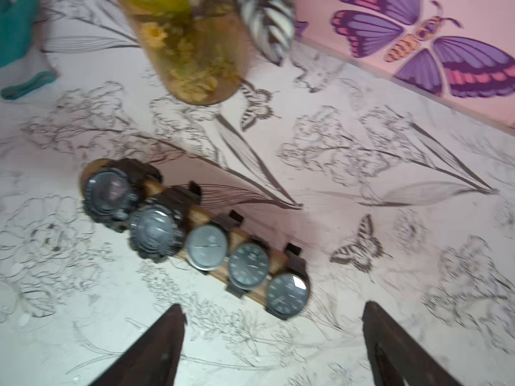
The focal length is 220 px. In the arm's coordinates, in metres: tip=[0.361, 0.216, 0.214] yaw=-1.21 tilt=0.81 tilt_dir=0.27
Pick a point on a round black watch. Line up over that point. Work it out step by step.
Round black watch: pixel (113, 193)
Going straight down, the gripper lands at: (263, 294)
Gap right in the picture ≈ -0.141 m
Gap up in the picture ≈ 0.081 m
Picture right, in the arm's axes = (cos(yaw), sin(yaw)) = (cos(-1.21), sin(-1.21)) = (0.353, -0.936)
Picture up, in the arm's axes = (-sin(yaw), cos(yaw)) = (0.936, 0.353)
Move = gap right × picture right + gap up × picture up = -0.141 × (0.353, -0.936) + 0.081 × (0.936, 0.353) = (0.026, 0.161) m
Goal = tip + move = (0.361, 0.216) + (0.026, 0.161) = (0.387, 0.377) m
Length of the move = √(0.026² + 0.161²) = 0.163 m
Already lined up (within 0.02 m)? 0.163 ≥ 0.02, so no
